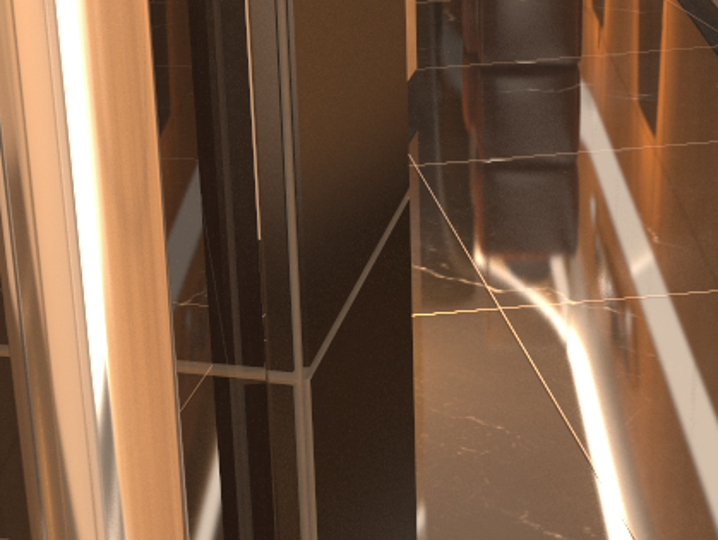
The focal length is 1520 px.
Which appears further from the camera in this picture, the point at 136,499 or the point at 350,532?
the point at 350,532

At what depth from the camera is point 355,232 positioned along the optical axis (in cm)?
125

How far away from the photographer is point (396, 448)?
1.48m

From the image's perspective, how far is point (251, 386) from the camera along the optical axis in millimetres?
1010

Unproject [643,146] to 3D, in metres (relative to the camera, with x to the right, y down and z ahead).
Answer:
(0.81, -0.36, 4.47)

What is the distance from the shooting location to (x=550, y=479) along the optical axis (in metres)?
2.80

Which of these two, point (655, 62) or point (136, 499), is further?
point (655, 62)

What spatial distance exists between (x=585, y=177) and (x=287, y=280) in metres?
3.23

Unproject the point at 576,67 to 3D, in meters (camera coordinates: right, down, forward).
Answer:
(0.74, -0.69, 5.26)

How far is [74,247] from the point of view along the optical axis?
8.1 inches

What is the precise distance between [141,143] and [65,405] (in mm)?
40

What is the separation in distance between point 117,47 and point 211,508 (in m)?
0.64

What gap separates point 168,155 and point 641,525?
6.89ft

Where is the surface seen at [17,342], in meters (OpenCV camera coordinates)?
(-0.05, 0.01, 0.22)

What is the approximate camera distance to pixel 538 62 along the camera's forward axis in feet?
17.5

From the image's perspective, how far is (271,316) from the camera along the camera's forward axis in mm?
1105

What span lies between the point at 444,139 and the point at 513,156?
0.25 metres

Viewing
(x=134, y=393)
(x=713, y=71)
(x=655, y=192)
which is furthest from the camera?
(x=713, y=71)

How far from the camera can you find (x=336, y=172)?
1173mm

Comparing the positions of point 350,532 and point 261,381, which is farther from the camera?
point 350,532

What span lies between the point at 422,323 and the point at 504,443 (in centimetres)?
55

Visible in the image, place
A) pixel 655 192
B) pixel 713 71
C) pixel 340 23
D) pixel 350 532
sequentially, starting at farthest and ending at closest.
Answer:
pixel 713 71
pixel 655 192
pixel 350 532
pixel 340 23

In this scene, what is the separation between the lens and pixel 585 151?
444 centimetres
